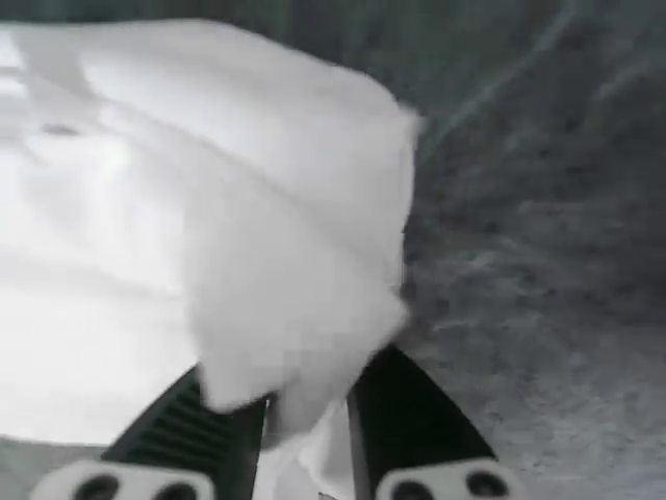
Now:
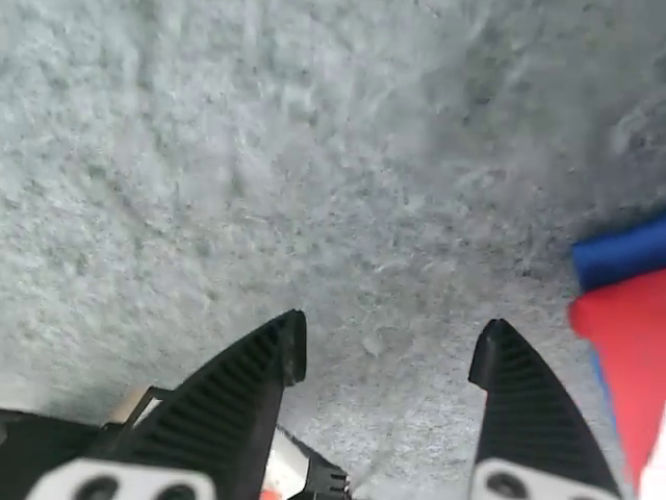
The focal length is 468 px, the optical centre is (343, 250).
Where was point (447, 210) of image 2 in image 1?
[523, 260]
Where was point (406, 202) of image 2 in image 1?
[469, 257]
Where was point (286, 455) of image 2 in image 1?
out of view
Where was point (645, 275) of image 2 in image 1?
out of view
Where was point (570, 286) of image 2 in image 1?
out of view
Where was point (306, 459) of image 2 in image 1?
out of view
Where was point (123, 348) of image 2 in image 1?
hidden
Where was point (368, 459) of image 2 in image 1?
out of view
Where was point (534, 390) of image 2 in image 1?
on the gripper
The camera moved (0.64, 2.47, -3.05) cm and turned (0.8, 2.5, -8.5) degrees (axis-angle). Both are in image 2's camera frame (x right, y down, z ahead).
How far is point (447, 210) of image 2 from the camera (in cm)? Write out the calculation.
In image 1: (523, 260)
Lens distortion: small
With the camera's turn undone = (523, 260) rotated by (-0.8, -2.5, 8.5) degrees = (496, 291)
Parallax in y = 291 - 210 = 81 px
Pixels from centre = 291 - 250 = 41 px
Depth = (focal length * move down - pixels from centre * move ahead) / parallax = (468 * 2.47 - 41 * (-3.05)) / 81 = (1155.96 - (-125.05)) / 81 = 1281.01 / 81 = 15.8 cm
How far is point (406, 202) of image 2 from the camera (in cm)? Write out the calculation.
In image 1: (469, 257)
Lens distortion: small
With the camera's turn undone = (469, 257) rotated by (-0.8, -2.5, 8.5) degrees = (445, 280)
Parallax in y = 280 - 202 = 78 px
Pixels from centre = 280 - 250 = 30 px
Depth = (focal length * move down - pixels from centre * move ahead) / parallax = (468 * 2.47 - 30 * (-3.05)) / 78 = (1155.96 - (-91.5)) / 78 = 1247.46 / 78 = 16.0 cm
